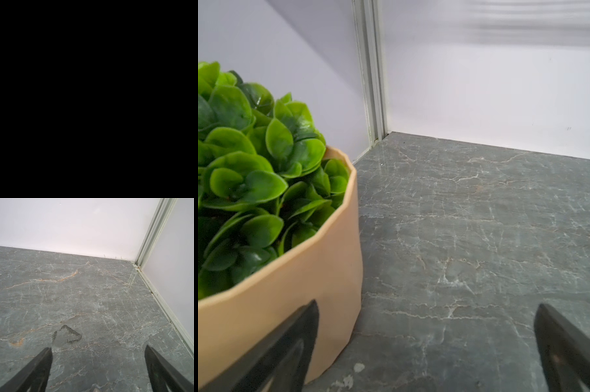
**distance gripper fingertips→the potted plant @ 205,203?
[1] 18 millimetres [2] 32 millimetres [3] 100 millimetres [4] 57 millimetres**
[3]

